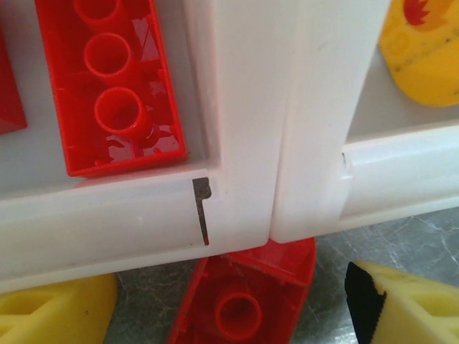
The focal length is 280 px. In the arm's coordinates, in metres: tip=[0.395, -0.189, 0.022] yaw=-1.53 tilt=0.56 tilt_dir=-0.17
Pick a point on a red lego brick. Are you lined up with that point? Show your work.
Red lego brick: pixel (246, 297)
Going straight down, the gripper lands at: (229, 277)
Error right in the picture ≈ 0.004 m
Error up in the picture ≈ -0.002 m
Picture right, in the arm's axes = (cos(yaw), sin(yaw)) = (cos(-1.53), sin(-1.53)) = (0.041, -0.999)
Picture up, in the arm's axes = (-sin(yaw), cos(yaw)) = (0.999, 0.041)
Move = error right × picture right + error up × picture up = 0.004 × (0.041, -0.999) + (-0.002) × (0.999, 0.041) = (-0.002, -0.004) m
Goal = tip + move = (0.395, -0.189) + (-0.002, -0.004) = (0.393, -0.193) m
Distance to move = √((-0.002)² + (-0.004)²) = 0.004 m
Lined up (within 0.02 m)? 0.004 < 0.02, so yes
